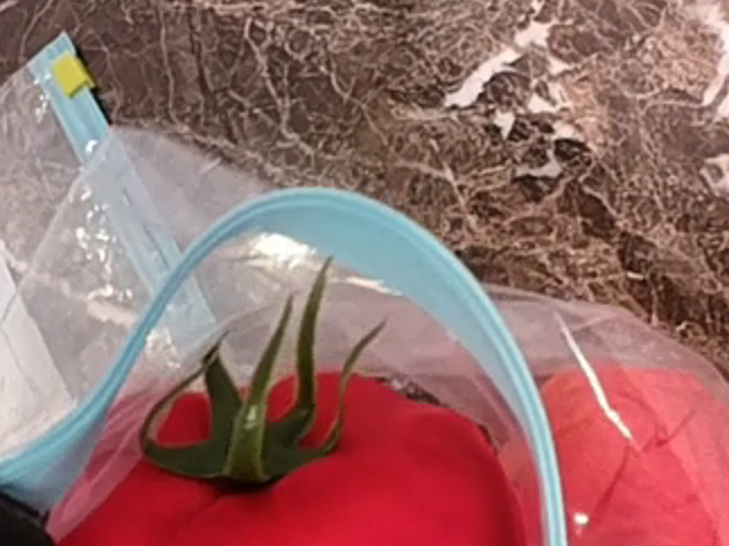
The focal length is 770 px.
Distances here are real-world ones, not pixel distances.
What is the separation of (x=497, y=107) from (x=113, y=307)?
0.118 meters

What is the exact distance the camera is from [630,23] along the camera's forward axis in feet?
0.677

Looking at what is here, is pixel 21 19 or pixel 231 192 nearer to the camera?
pixel 231 192

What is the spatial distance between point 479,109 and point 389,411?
124 mm

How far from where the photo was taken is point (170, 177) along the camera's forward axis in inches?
8.46

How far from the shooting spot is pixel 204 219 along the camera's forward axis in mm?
209

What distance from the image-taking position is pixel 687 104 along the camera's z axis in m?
0.198

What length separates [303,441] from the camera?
0.323 ft

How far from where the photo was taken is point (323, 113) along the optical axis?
0.698ft

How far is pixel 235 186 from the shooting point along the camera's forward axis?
211 mm

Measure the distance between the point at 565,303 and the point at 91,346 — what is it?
4.98 inches

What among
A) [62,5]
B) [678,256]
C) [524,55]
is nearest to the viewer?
[678,256]

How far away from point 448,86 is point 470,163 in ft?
0.078

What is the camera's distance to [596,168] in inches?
7.74

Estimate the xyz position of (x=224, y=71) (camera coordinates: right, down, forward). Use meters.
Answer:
(-0.040, -0.060, 0.222)

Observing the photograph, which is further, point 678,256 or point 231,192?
point 231,192

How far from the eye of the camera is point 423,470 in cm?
9.5

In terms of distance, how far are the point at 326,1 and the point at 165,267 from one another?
0.304 ft

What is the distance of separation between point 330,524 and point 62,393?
14.0cm

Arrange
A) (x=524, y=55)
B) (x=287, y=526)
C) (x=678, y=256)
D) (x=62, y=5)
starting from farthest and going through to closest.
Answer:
(x=62, y=5)
(x=524, y=55)
(x=678, y=256)
(x=287, y=526)

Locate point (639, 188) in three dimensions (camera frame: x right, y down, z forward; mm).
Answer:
(72, -23, 193)

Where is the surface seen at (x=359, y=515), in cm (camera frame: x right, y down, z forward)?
(0.0, 2.9, 8.8)
